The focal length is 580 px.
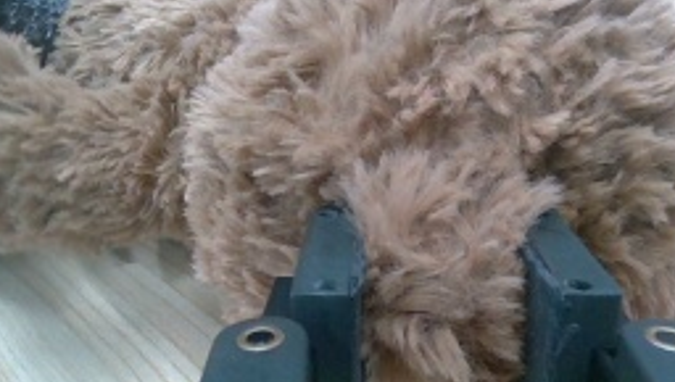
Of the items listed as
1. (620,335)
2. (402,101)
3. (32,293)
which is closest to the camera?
(620,335)

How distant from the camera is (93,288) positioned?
0.808 feet

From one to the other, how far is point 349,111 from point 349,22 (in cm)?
1.6

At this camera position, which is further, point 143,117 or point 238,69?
point 143,117

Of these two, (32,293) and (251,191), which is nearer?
(251,191)

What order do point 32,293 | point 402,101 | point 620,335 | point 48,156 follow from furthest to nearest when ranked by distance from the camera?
point 32,293, point 48,156, point 402,101, point 620,335

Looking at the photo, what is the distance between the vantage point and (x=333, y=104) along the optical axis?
0.10 meters

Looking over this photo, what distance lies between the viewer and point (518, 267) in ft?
0.28

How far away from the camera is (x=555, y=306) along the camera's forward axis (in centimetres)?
7.2

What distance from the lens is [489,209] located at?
0.09 metres

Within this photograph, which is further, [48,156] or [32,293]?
[32,293]

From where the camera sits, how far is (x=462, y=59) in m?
0.09

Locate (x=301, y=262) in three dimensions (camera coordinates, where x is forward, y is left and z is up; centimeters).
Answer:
(8.1, 0.5, -1.0)

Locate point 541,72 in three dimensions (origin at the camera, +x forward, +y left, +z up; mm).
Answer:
(92, -34, 19)

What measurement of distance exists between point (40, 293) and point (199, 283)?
0.08m

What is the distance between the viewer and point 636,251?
98mm

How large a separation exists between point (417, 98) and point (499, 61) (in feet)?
0.05

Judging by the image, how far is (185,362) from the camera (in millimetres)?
200

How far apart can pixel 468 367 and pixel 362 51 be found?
0.05 m

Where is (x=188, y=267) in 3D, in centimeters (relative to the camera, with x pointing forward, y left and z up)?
(23.8, 6.0, -3.1)

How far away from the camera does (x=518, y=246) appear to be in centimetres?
8.5

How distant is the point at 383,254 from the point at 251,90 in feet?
0.12
